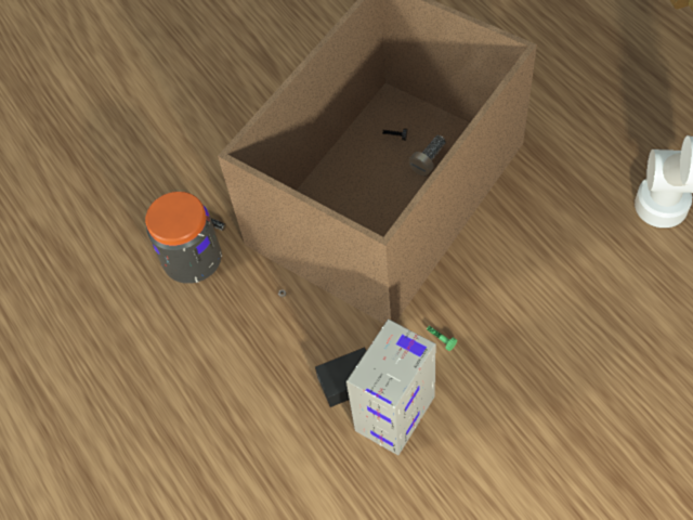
Give me the depth of the bolt at x=427, y=156. (in m) Round it.
1.4
depth from camera for the jar at x=183, y=237
(in m) Round it.
1.3
How far is the box at x=392, y=386 from me, looking through this camera, in m? Round it.
1.1
Please tell me the depth of pixel x=309, y=229 as seen from the camera. (in m) Round it.
1.3
Find the depth of pixel x=363, y=398. (in m) Round it.
1.1
